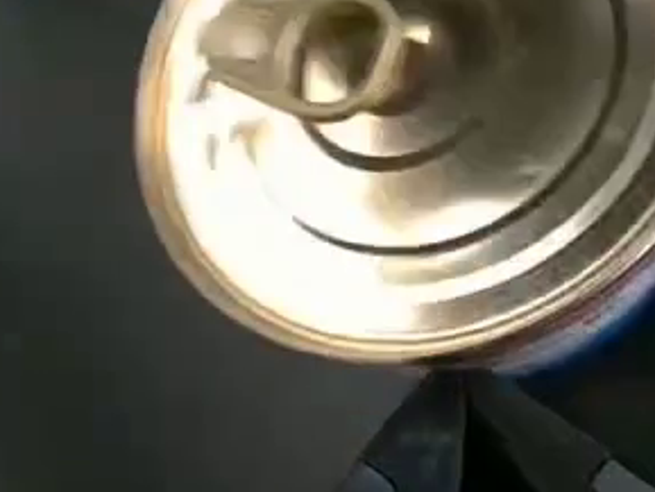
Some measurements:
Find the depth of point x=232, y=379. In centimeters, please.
16.7 cm
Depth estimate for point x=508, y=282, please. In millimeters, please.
104 mm
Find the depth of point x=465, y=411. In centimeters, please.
8.6 cm
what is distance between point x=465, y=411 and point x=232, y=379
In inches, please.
3.5 in
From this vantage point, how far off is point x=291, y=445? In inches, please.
6.2 in
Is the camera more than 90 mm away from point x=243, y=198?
yes
